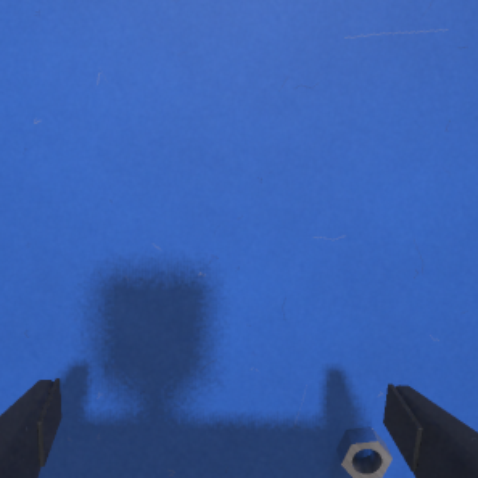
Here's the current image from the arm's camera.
How far are the gripper fingertips from the nut? [m]
Approximately 0.075 m

Question for the scene: gripper goes 0.1 m ahead in its facing direction — is point (63, 86) still beyond it?
No

Need the left-right offset of point (63, 86) wrt the fingertips. [m]
Left 0.040 m

Measure how far point (63, 86) sits above or below the gripper's centerline in the wrist view. [m]
Up 0.064 m

